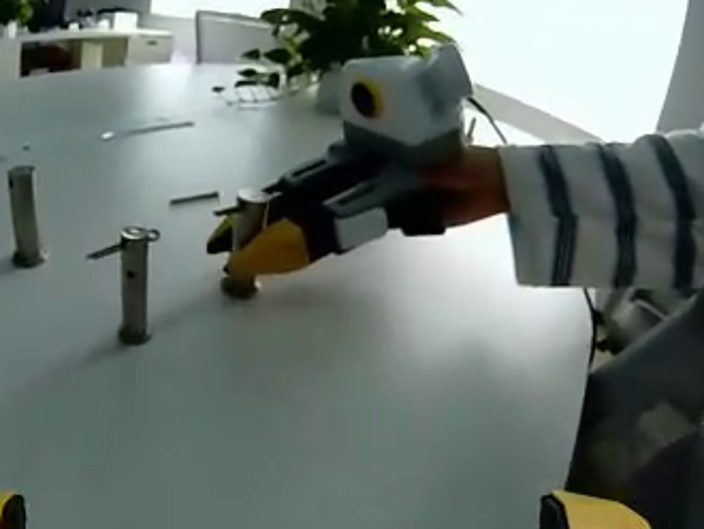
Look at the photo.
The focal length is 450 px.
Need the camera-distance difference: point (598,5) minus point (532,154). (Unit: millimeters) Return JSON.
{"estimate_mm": 1550}
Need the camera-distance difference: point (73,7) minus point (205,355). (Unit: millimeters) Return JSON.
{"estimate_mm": 3865}
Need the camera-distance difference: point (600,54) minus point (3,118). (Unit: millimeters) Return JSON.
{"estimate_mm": 1455}
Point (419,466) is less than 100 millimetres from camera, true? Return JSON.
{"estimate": false}
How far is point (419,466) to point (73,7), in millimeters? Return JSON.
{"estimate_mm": 6084}
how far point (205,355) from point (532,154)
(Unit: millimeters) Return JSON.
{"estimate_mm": 261}
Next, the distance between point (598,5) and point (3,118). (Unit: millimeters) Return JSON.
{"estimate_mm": 2586}
